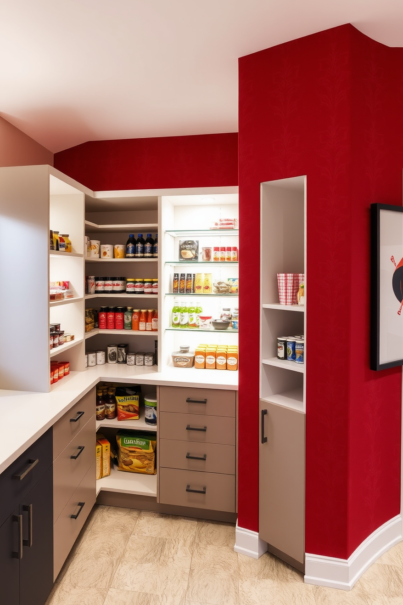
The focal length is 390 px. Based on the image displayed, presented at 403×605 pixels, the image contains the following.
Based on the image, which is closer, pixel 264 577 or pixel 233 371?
pixel 264 577

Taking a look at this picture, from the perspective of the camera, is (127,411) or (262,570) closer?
(262,570)

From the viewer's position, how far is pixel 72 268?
8.85ft

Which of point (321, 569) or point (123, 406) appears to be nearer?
point (321, 569)

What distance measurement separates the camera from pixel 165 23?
184cm

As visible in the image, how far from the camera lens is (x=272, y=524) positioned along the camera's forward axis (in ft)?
6.96

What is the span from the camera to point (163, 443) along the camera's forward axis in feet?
8.24

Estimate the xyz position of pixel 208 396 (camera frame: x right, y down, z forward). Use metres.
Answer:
(0.04, 0.58, 2.44)

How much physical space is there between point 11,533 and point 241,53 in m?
2.48

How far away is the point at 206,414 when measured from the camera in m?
2.45

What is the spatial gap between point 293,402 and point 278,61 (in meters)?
1.77

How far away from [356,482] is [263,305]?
102 centimetres

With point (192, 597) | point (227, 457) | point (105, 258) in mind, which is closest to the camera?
point (192, 597)

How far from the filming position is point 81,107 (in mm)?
2626

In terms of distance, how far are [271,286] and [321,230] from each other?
41 centimetres

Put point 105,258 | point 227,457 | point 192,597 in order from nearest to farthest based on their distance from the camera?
1. point 192,597
2. point 227,457
3. point 105,258

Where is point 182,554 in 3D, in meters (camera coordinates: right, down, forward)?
(-0.11, 1.42, 2.19)

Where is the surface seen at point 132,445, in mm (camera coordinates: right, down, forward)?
(-491, 1016, 2762)

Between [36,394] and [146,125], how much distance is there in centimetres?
206

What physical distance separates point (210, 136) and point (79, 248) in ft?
4.51

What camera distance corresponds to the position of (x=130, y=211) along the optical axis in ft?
10.5

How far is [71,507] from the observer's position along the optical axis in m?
2.07

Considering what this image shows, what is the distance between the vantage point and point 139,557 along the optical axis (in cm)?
216
